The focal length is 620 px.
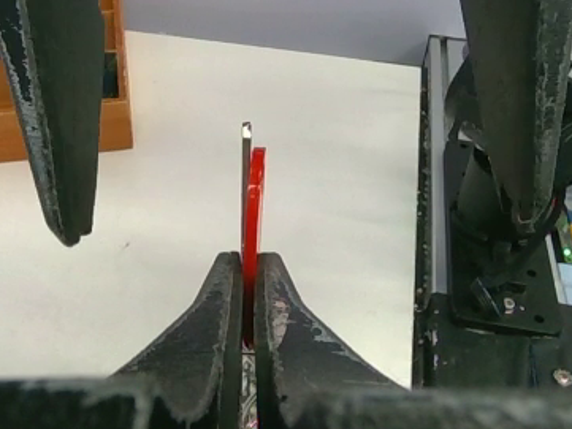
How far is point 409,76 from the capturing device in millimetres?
645

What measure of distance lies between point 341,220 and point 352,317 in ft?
0.30

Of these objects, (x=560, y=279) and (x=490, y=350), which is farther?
(x=560, y=279)

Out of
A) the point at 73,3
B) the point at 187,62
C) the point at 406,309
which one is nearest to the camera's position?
the point at 73,3

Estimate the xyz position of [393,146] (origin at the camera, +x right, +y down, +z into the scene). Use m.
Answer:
(0.095, -0.061, 0.555)

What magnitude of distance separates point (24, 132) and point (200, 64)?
550 millimetres

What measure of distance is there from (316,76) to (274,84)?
1.82 inches

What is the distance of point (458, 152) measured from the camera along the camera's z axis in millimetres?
534

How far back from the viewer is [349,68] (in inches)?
25.58

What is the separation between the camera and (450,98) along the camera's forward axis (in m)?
0.40

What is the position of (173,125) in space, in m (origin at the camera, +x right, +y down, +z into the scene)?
(-0.103, -0.081, 0.559)

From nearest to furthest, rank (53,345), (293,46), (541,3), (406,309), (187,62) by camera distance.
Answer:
(541,3) < (53,345) < (406,309) < (187,62) < (293,46)

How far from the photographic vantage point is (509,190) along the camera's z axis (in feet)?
0.41

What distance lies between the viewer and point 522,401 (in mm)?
34

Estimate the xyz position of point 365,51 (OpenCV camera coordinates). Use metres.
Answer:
(0.093, -0.194, 0.729)

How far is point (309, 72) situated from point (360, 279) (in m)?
0.28

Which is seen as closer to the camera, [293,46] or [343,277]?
[343,277]

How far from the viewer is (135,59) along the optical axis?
0.64m

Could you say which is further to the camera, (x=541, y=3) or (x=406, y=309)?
(x=406, y=309)

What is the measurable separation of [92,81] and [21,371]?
281 millimetres

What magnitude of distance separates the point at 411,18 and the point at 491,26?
606mm

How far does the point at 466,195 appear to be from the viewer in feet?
1.48

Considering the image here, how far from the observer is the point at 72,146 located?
12.5cm
